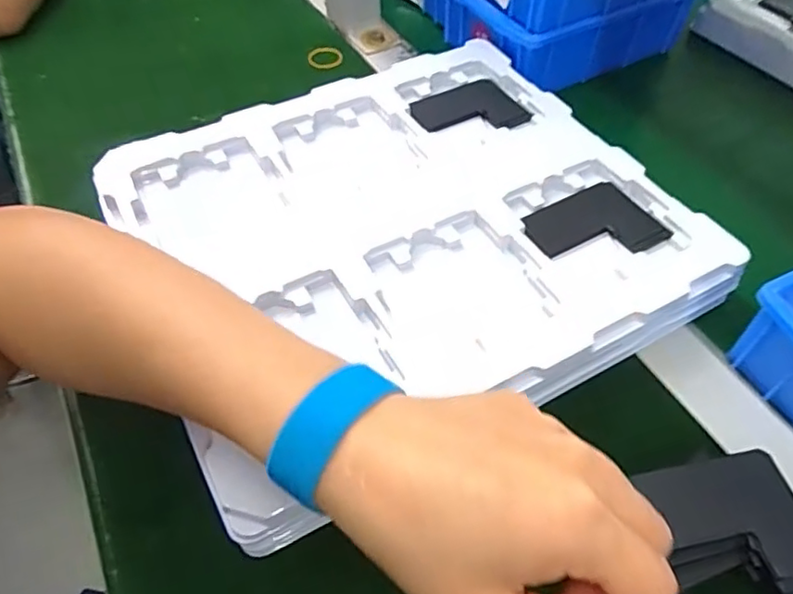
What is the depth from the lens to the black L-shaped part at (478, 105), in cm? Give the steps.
Edge pixels: (410, 115), (526, 109)
True size across the view ~ 8.9 cm
Size in the image = sqrt((526 - 410)**2 + (115 - 109)**2) = 116 px
Focal length ~ 590 px
Distance from the camera = focal length * true size / size in the image = 590 * 8.9 / 116 = 45.3 cm
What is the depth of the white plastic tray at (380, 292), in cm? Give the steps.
Edge pixels: (214, 506), (743, 242)
True size across the view ~ 38.2 cm
Size in the image = sqrt((743 - 214)**2 + (506 - 242)**2) = 591 px
Distance from the camera = focal length * true size / size in the image = 590 * 38.2 / 591 = 38.1 cm
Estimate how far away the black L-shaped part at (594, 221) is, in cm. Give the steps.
Edge pixels: (525, 233), (662, 224)
True size across the view ~ 8.8 cm
Size in the image = sqrt((662 - 525)**2 + (233 - 224)**2) = 137 px
Distance from the camera = focal length * true size / size in the image = 590 * 8.8 / 137 = 37.9 cm
